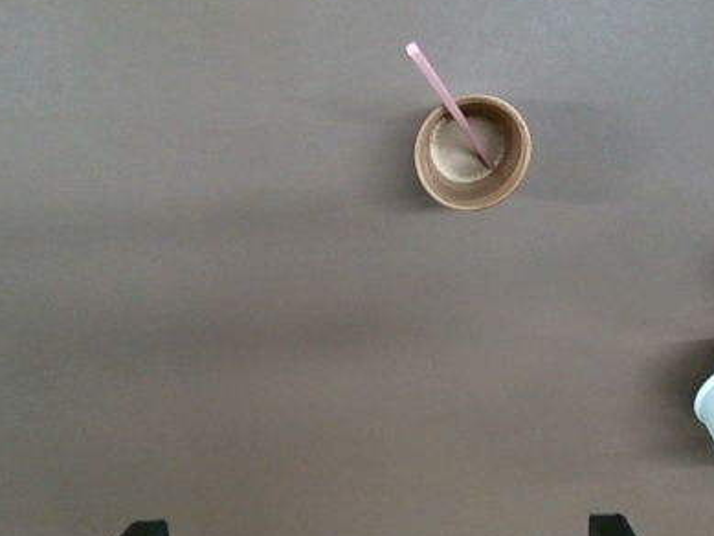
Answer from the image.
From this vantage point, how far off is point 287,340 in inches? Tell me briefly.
About 26.5 inches.
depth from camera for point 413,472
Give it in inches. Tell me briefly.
That's 27.1 inches.
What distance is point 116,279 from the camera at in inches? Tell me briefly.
The camera is 26.8 inches from point 116,279.
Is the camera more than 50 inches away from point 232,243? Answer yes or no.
No
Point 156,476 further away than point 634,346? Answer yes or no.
Yes
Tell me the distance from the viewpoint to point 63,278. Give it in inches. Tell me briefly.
27.1 inches or so.
